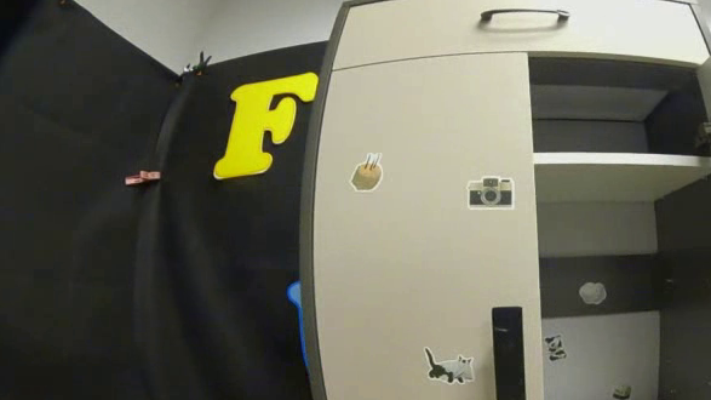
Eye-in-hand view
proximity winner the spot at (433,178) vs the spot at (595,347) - the spot at (433,178)
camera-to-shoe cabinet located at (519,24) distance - 0.450 metres
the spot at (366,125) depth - 0.474 metres
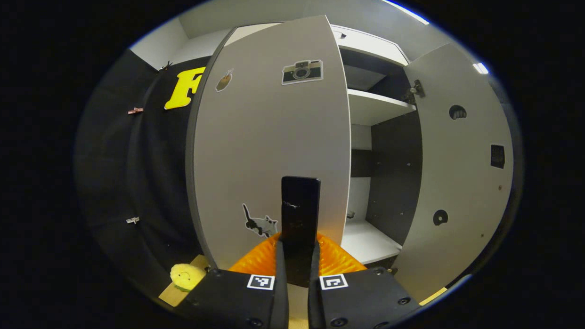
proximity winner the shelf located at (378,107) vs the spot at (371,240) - the shelf located at (378,107)
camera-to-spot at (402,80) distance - 0.284 metres
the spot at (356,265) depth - 0.073 metres
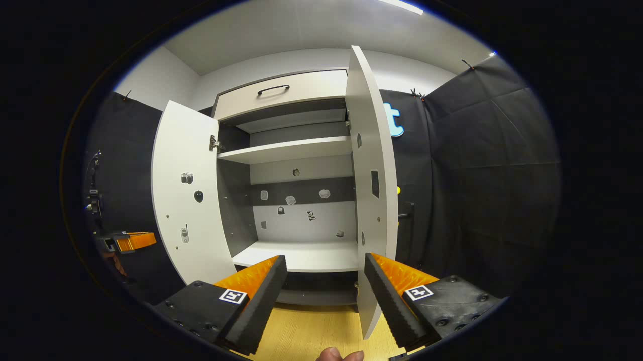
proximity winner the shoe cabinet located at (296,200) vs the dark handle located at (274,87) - the dark handle
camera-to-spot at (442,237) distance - 0.722 metres
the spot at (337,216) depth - 0.710 metres
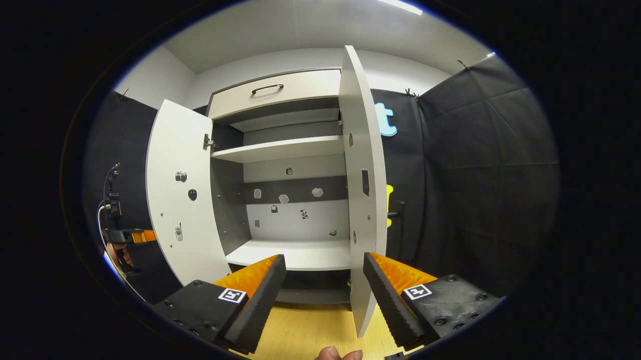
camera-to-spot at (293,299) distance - 0.496 metres
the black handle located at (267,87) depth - 0.411 metres
